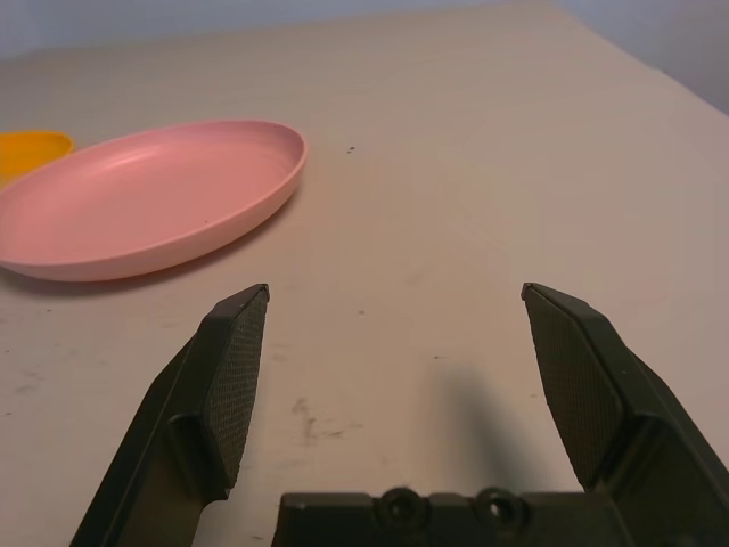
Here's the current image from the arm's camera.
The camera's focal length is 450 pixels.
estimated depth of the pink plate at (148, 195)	300 millimetres
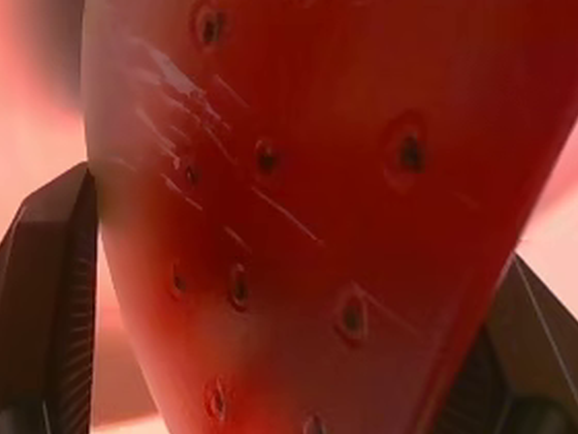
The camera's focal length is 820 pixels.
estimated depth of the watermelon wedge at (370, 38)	73 millimetres
